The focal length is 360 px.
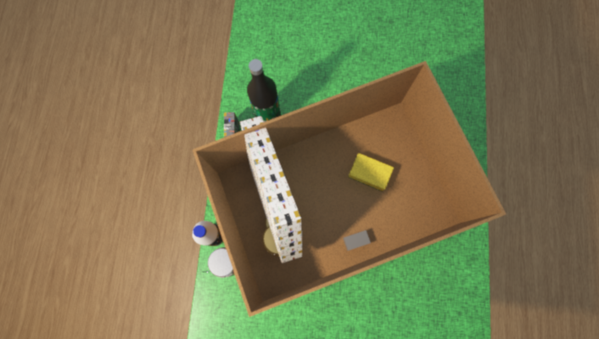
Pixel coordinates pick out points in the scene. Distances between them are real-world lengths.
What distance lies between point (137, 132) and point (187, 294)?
904 millimetres

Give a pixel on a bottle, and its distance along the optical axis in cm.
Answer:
(207, 234), 88.7 cm

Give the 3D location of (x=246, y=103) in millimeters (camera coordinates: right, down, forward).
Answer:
(-163, -203, 1116)

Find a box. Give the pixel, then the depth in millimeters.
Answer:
[274, 192], 772 millimeters

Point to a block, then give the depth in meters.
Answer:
(356, 240), 0.981 meters

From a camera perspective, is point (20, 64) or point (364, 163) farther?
point (20, 64)

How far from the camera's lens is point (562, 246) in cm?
177.3

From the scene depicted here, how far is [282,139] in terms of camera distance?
1.01 meters

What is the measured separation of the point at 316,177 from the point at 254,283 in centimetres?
34.0

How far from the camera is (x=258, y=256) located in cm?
99.9

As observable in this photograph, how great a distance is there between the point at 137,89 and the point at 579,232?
2.40 m

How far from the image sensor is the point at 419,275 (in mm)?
983

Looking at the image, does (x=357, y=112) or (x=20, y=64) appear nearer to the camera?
(x=357, y=112)

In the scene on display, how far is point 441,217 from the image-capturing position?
1.02 meters

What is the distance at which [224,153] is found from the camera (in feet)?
3.06

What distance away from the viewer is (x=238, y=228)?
101.9 cm

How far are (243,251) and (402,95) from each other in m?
0.62

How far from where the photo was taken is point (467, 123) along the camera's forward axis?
1.09 meters

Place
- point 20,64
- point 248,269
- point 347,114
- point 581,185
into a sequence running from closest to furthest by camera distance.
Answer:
point 248,269 → point 347,114 → point 581,185 → point 20,64

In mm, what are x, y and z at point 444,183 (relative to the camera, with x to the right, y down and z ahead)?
(404, 41, 1024)
